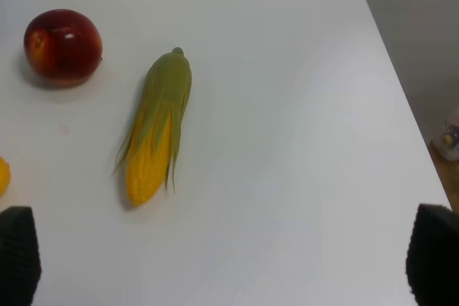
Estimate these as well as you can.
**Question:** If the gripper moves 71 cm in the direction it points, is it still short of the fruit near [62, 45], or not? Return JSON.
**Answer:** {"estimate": false}

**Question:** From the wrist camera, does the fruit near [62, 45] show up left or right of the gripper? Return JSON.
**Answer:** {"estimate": "left"}

